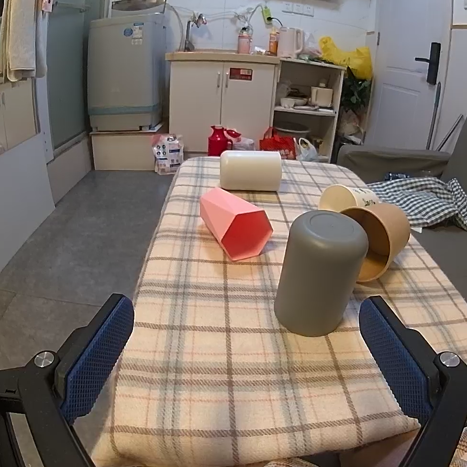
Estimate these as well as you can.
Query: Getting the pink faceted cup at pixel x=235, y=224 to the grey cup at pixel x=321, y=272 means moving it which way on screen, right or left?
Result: right
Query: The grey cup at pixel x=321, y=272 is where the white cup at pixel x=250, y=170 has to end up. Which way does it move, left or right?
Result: right
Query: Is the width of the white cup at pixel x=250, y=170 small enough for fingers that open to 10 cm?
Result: yes
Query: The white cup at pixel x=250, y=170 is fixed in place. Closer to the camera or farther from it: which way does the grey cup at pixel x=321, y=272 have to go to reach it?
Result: farther
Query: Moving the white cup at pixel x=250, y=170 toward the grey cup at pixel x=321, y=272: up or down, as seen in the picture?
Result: down
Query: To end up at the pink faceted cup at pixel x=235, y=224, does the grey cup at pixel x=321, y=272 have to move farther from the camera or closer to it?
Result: farther
